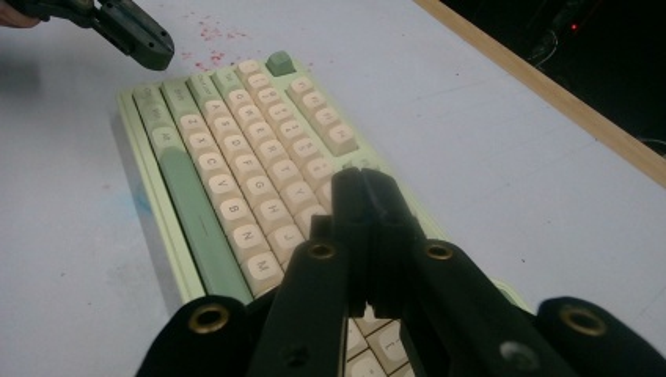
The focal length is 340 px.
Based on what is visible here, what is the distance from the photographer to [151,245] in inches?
7.71

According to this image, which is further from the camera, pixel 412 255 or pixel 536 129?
pixel 536 129

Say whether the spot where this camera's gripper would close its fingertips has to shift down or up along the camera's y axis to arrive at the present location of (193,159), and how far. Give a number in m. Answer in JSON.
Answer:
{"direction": "up", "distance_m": 0.024}

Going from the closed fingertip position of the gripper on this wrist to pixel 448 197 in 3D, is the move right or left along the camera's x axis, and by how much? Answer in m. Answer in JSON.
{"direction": "right", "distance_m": 0.081}

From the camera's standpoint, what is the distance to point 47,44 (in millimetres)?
292

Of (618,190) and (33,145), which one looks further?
(618,190)

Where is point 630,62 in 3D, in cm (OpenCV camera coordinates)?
(122.8, -52.0, 139.6)

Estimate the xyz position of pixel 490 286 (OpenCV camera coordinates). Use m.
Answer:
(0.029, 0.018, 0.063)

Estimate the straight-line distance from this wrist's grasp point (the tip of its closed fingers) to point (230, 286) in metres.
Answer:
0.086

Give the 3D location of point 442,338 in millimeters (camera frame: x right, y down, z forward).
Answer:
(19, 26, 58)

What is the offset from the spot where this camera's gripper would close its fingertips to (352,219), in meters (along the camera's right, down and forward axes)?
(-0.004, 0.001, -0.029)

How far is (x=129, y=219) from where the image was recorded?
0.670ft

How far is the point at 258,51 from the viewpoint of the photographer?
34.3 cm

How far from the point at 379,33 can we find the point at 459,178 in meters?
0.229

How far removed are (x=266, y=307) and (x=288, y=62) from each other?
0.240 metres

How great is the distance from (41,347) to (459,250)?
7.51 inches

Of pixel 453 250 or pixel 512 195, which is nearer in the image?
pixel 453 250

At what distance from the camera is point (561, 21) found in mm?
1534

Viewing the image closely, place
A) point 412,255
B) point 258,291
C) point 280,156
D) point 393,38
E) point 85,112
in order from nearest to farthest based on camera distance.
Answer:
point 412,255 < point 258,291 < point 280,156 < point 85,112 < point 393,38

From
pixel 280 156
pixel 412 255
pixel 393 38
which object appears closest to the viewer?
pixel 412 255

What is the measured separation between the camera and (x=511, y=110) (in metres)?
0.357

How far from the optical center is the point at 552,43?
1.627 meters

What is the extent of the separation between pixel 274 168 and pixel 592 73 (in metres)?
1.871

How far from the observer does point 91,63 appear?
28.7 cm

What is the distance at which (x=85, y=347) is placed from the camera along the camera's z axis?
6.26 inches

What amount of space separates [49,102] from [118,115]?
0.050 meters

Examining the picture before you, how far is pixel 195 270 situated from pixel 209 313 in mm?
119
